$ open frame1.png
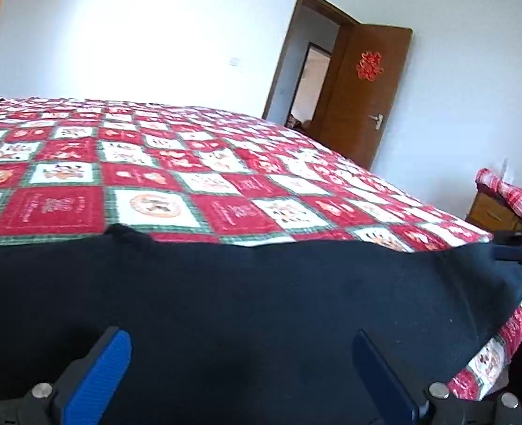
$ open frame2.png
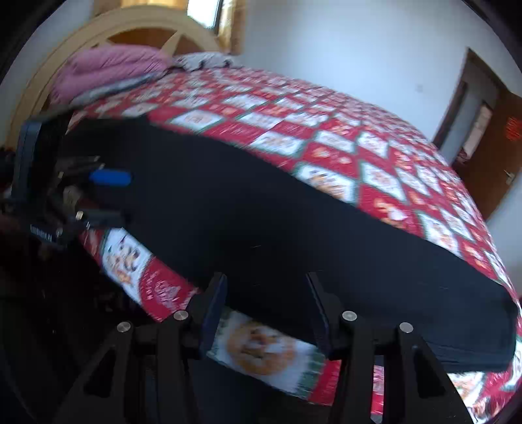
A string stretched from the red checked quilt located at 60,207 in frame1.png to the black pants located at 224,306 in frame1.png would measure 171 mm.
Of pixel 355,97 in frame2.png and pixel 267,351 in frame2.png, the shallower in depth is pixel 267,351 in frame2.png.
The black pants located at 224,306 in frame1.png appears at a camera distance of 158 mm.
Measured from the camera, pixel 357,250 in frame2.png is 172 mm away.
